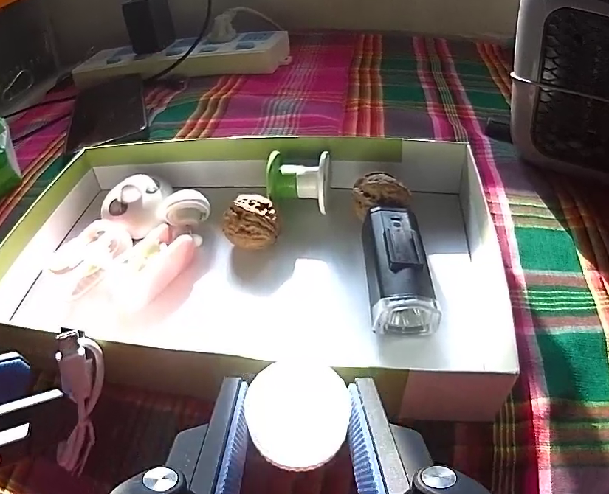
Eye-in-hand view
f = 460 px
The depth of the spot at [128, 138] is 33.8 cm.
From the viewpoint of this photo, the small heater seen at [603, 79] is 21.3 cm away.
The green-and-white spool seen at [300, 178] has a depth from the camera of 23.8 cm.
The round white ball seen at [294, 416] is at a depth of 10.7 cm.
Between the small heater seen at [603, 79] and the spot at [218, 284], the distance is 24.9 cm.
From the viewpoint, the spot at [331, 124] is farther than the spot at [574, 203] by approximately 8.5 cm.
